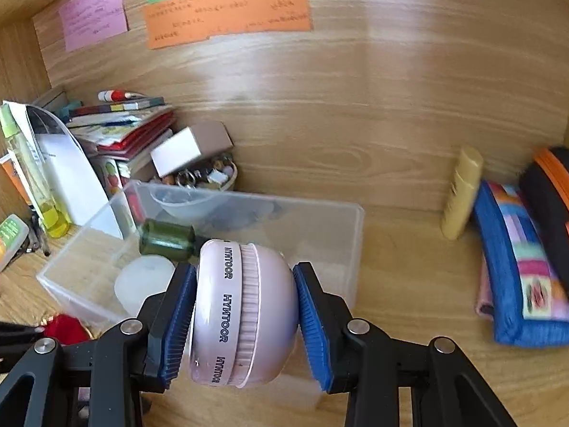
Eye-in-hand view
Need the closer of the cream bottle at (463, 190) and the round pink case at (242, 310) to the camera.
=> The round pink case
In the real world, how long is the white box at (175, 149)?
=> 10.0 centimeters
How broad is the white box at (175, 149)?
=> 4.0 centimeters
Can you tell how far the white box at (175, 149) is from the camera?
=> 32.5 centimeters
